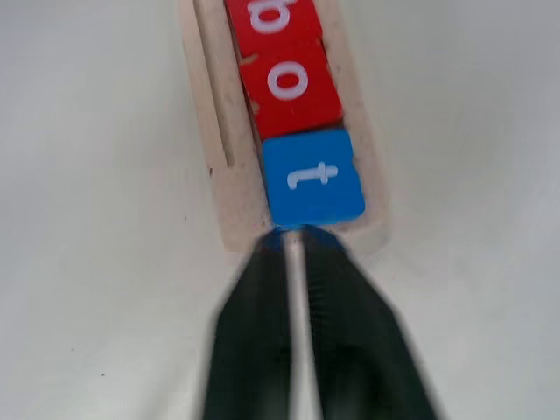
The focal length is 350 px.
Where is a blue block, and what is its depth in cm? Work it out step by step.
Location: (313, 188)
Edge pixels: (267, 186), (356, 172)
Size in the image = √((356 - 267)² + (186 - 172)²) = 90 px
True size ≈ 3.1 cm
Distance from the camera = focal length × true size / size in the image = 350 × 3.1 / 90 = 12.1 cm
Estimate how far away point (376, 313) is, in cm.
6.7
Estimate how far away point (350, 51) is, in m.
0.14
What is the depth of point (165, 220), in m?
0.14
